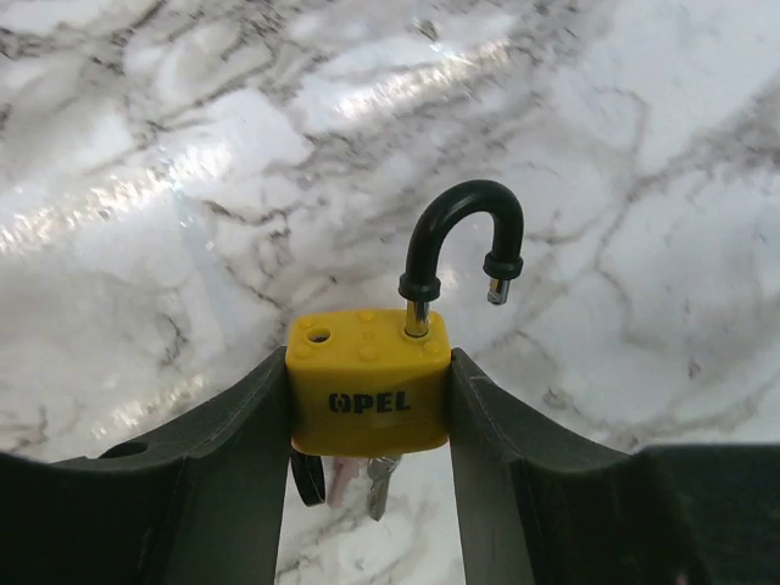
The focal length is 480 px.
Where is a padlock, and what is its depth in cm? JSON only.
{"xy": [367, 368], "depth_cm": 12.2}
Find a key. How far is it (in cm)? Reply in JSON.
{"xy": [378, 505], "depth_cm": 19.6}
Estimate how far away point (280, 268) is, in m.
0.17
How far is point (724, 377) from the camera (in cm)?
22.0
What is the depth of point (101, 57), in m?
0.14
